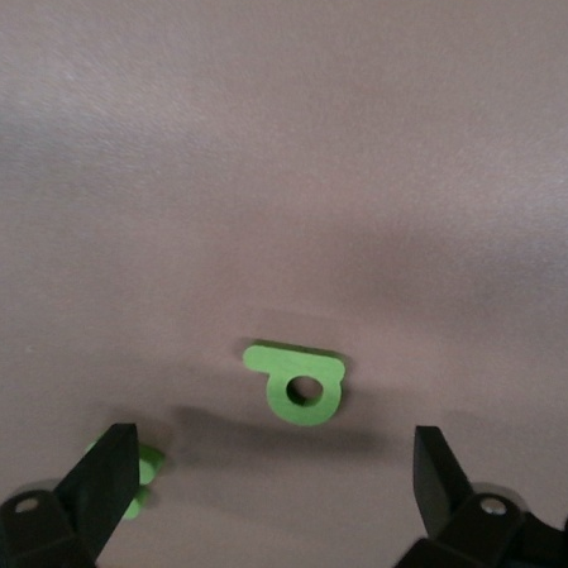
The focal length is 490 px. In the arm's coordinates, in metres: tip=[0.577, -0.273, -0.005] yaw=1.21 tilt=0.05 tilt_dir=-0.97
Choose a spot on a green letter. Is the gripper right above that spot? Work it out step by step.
Green letter: pixel (296, 381)
Where the gripper would land: (276, 450)
Gap right in the picture ≈ 0.007 m
Gap up in the picture ≈ 0.025 m
Picture right, in the arm's axes = (cos(yaw), sin(yaw)) = (cos(1.21), sin(1.21)) = (0.353, 0.936)
Picture up, in the arm's axes = (-sin(yaw), cos(yaw)) = (-0.936, 0.353)
Move = gap right × picture right + gap up × picture up = 0.007 × (0.353, 0.936) + 0.025 × (-0.936, 0.353) = (-0.021, 0.015) m
Target = tip + move = (0.577, -0.273) + (-0.021, 0.015) = (0.556, -0.258) m
Distance to move = √((-0.021)² + 0.015²) = 0.026 m
Lined up (within 0.02 m)? 0.026 ≥ 0.02, so no
